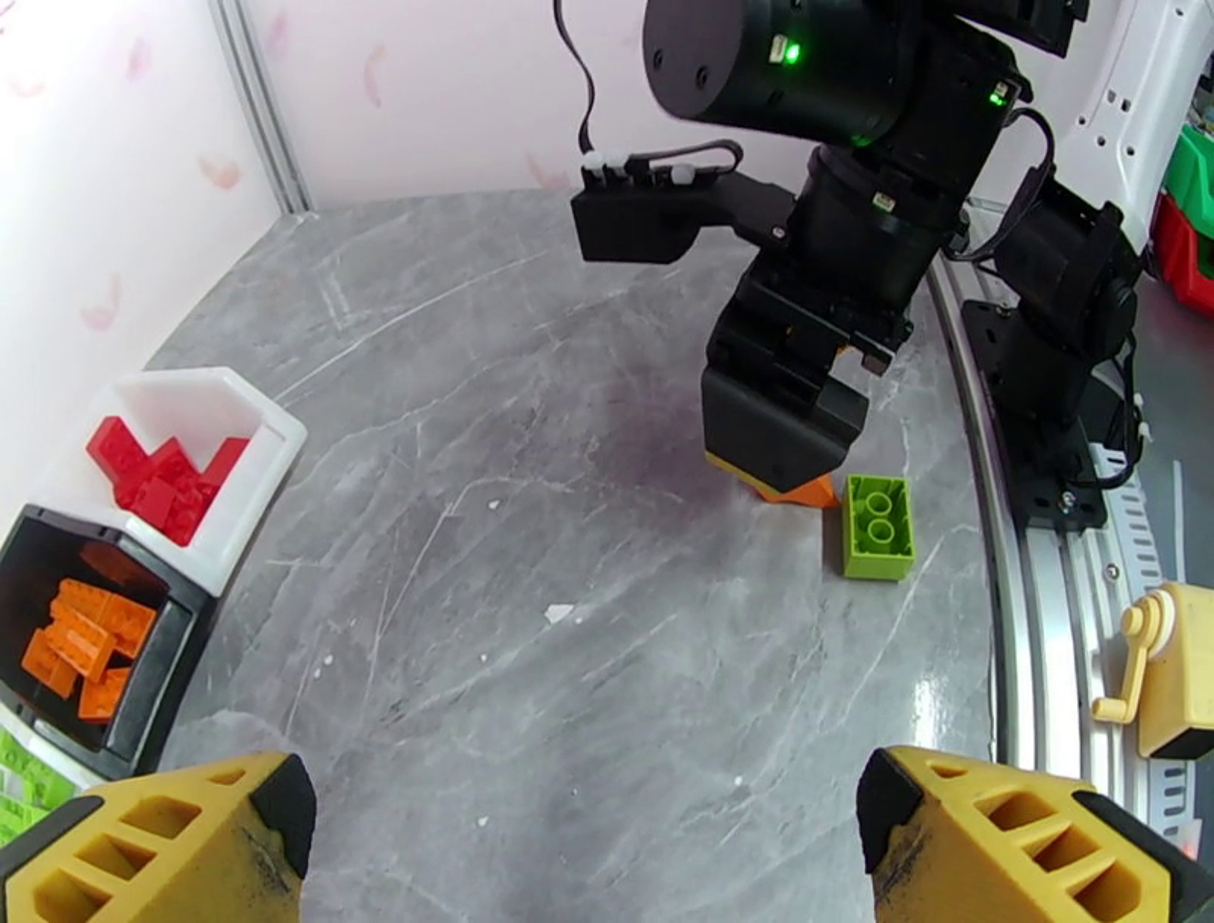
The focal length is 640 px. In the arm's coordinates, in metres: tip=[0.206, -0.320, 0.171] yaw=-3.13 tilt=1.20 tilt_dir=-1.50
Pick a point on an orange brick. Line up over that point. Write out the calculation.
Orange brick: at (78, 639)
Spot straight below the gripper: (651, 875)
Error right in the picture ≈ -0.324 m
Error up in the picture ≈ 0.082 m
Picture right, in the arm's axes = (cos(yaw), sin(yaw)) = (cos(-3.13), sin(-3.13)) = (-1.000, -0.012)
Picture up, in the arm's axes = (-sin(yaw), cos(yaw)) = (0.012, -1.000)
Move = error right * picture right + error up * picture up = -0.324 * (-1.000, -0.012) + 0.082 * (0.012, -1.000) = (0.325, -0.078) m
Goal = tip + move = (0.206, -0.320) + (0.325, -0.078) = (0.531, -0.398) m
Distance to move = sqrt(0.325^2 + (-0.078)^2) = 0.334 m
Lined up already (within 0.02 m)? 0.334 >= 0.02, so no
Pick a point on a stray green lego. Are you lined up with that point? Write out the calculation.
Stray green lego: at (879, 533)
Spot straight below the gripper: (651, 875)
Error right in the picture ≈ 0.118 m
Error up in the picture ≈ 0.142 m
Picture right, in the arm's axes = (cos(yaw), sin(yaw)) = (cos(-3.13), sin(-3.13)) = (-1.000, -0.012)
Picture up, in the arm's axes = (-sin(yaw), cos(yaw)) = (0.012, -1.000)
Move = error right * picture right + error up * picture up = 0.118 * (-1.000, -0.012) + 0.142 * (0.012, -1.000) = (-0.116, -0.143) m
Goal = tip + move = (0.206, -0.320) + (-0.116, -0.143) = (0.090, -0.463) m
Distance to move = sqrt((-0.116)^2 + (-0.143)^2) = 0.184 m
Lined up (within 0.02 m)? 0.184 >= 0.02, so no
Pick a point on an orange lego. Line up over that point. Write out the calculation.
Orange lego: at (99, 697)
Spot straight below the gripper: (651, 875)
Error right in the picture ≈ -0.309 m
Error up in the picture ≈ 0.056 m
Picture right, in the arm's axes = (cos(yaw), sin(yaw)) = (cos(-3.13), sin(-3.13)) = (-1.000, -0.012)
Picture up, in the arm's axes = (-sin(yaw), cos(yaw)) = (0.012, -1.000)
Move = error right * picture right + error up * picture up = -0.309 * (-1.000, -0.012) + 0.056 * (0.012, -1.000) = (0.310, -0.052) m
Goal = tip + move = (0.206, -0.320) + (0.310, -0.052) = (0.516, -0.372) m
Distance to move = sqrt(0.310^2 + (-0.052)^2) = 0.314 m
Lined up already (within 0.02 m)? 0.314 >= 0.02, so no
